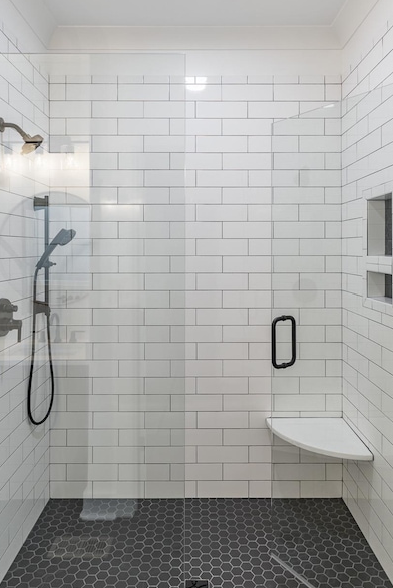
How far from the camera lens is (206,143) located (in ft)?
8.84

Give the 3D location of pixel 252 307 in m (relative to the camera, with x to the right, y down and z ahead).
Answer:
(0.32, 0.07, 2.75)

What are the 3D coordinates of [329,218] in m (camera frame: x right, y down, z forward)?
(0.56, -0.32, 1.98)

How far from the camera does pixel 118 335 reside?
1411 millimetres

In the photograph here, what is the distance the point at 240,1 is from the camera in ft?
7.59

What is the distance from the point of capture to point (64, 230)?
138 centimetres

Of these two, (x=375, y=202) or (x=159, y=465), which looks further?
(x=375, y=202)

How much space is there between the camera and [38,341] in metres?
1.43

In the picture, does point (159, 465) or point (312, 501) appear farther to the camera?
point (312, 501)

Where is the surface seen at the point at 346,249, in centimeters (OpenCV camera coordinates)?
(63, -19, 200)

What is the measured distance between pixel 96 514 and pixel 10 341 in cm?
58

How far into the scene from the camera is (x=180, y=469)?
145 centimetres

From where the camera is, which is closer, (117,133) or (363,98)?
(117,133)

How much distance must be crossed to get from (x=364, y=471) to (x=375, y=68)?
1795 mm

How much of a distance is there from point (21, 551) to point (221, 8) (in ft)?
8.26

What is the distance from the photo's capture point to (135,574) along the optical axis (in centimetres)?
143

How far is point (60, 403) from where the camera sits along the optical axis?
1434 millimetres

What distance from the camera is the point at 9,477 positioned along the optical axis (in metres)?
1.49

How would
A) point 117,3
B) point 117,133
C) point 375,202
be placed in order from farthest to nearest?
point 117,3 > point 375,202 > point 117,133

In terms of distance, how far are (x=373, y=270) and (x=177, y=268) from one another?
34.1 inches

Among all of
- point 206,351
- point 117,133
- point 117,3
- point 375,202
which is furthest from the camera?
point 206,351

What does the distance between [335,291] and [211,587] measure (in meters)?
1.34

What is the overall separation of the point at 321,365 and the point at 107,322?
1088 millimetres
